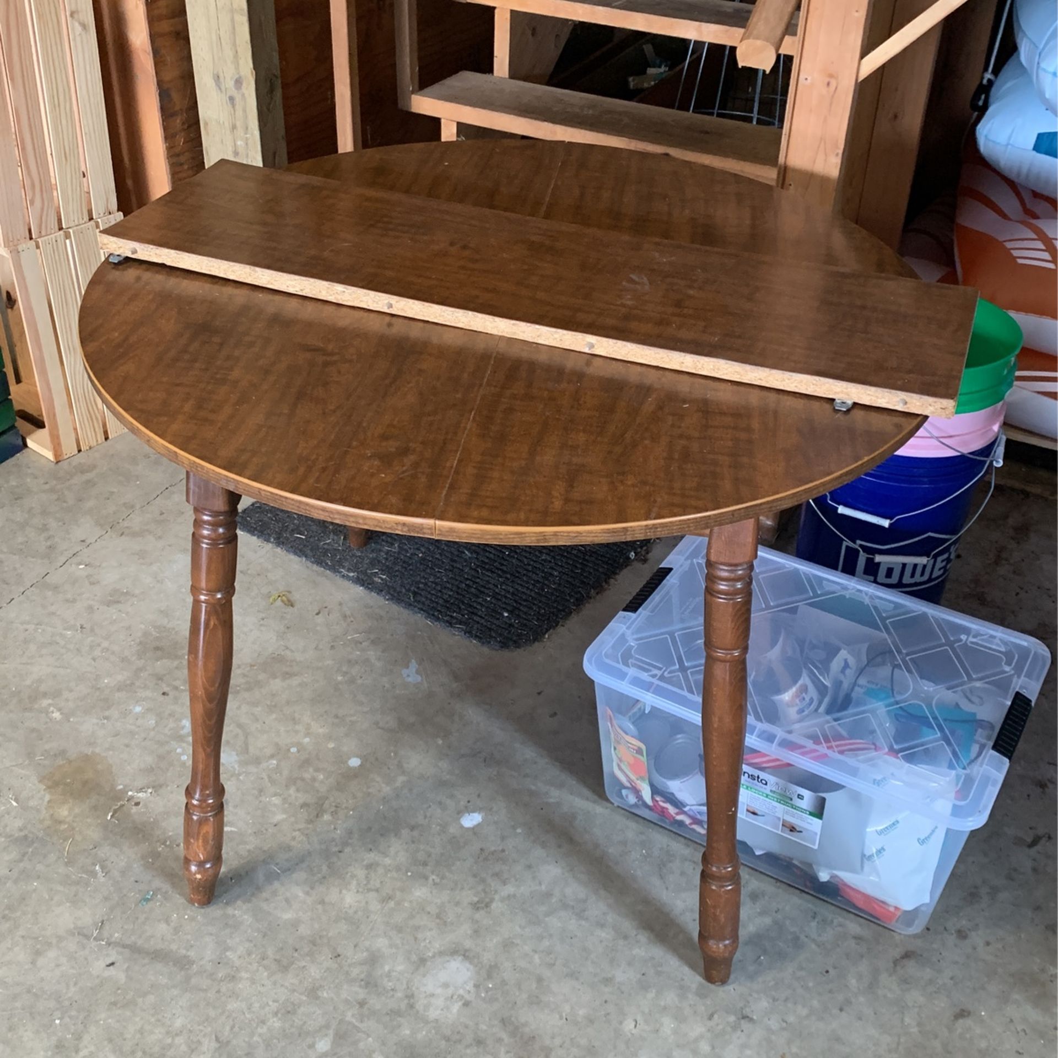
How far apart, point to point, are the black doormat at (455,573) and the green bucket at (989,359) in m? roughly 0.85 m
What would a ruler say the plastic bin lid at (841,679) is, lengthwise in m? roughly 0.52 m
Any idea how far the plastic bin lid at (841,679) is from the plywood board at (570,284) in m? roughly 0.63 m
